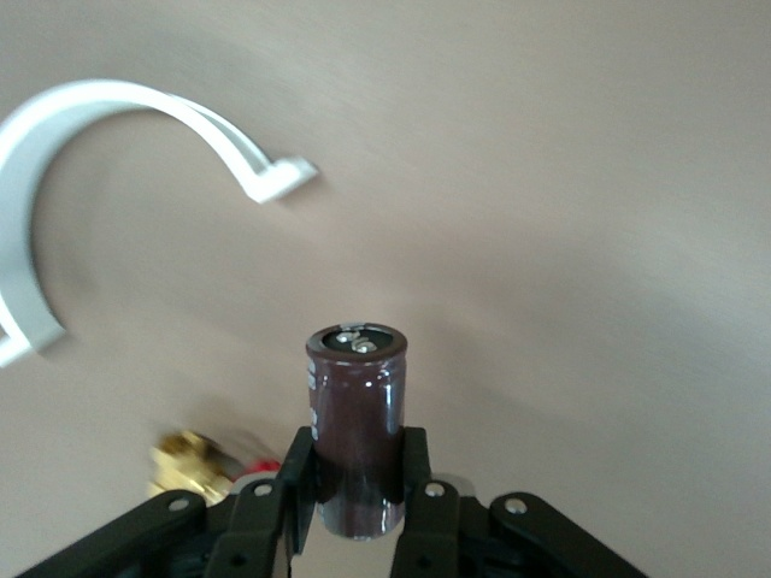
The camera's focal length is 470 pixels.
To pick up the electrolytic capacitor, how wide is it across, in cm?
2.8

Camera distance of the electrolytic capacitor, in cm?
13.9

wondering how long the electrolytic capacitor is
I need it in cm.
6.9

